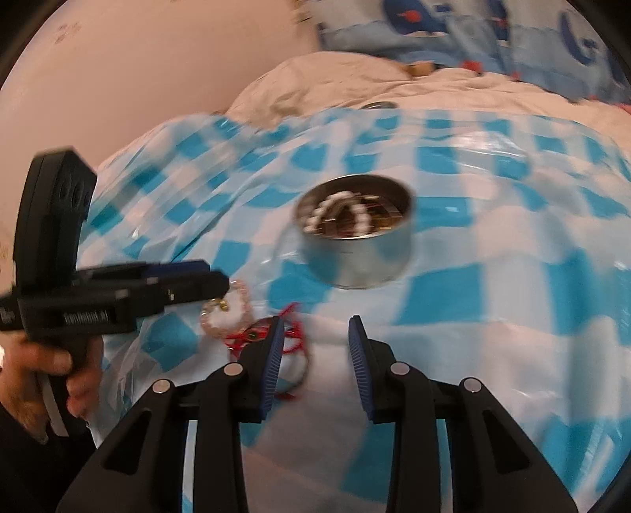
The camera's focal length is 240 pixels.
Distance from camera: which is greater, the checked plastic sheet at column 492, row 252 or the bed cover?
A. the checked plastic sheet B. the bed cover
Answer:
B
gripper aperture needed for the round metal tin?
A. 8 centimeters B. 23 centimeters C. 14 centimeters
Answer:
A
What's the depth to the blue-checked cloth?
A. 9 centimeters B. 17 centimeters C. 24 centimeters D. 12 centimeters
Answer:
D
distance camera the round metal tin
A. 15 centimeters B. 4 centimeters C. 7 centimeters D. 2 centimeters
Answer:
A
